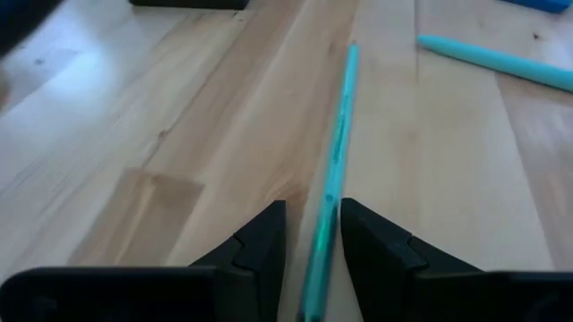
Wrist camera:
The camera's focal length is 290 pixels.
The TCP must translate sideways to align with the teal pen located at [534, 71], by 11.6 centimetres to the right.
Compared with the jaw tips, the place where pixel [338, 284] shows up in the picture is lower.
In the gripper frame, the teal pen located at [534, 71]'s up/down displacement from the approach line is 5.0 centimetres up.
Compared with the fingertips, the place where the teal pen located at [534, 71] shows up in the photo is higher.
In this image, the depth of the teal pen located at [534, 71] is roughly 14.7 centimetres.
